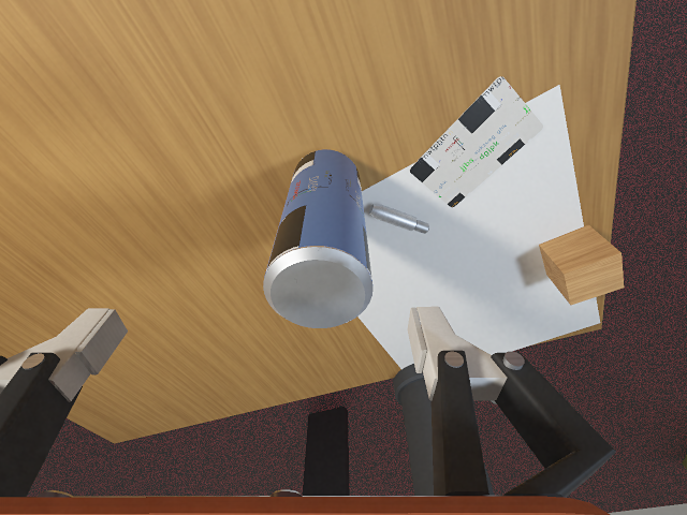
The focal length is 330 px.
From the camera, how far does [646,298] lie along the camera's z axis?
4.671 feet

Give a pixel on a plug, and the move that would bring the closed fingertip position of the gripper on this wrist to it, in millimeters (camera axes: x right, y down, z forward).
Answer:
(398,218), offset (71, -52, 165)

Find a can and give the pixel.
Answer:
[321, 246]

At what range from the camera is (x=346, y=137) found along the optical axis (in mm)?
242

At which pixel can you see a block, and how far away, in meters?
[582,264], 0.266 meters

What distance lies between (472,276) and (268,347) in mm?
244

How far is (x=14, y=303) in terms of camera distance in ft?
1.120

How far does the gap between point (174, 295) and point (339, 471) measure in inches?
67.57

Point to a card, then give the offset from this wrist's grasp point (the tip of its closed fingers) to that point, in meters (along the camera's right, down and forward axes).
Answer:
[477, 143], offset (0.125, -0.106, 0.140)

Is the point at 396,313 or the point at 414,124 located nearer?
the point at 414,124

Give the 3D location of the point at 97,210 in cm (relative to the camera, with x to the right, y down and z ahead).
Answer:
(-20.9, -4.0, 27.7)

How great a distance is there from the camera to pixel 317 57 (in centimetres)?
21.1

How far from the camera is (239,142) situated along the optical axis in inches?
9.57

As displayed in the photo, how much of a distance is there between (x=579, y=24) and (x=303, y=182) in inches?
7.76

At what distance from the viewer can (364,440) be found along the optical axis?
2.216m

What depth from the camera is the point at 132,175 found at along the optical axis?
10.16 inches

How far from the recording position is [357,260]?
14.7cm

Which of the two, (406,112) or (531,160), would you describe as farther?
(531,160)

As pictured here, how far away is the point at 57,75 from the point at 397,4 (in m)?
0.225

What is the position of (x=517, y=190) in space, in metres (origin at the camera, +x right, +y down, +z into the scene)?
(0.144, -0.055, 0.269)
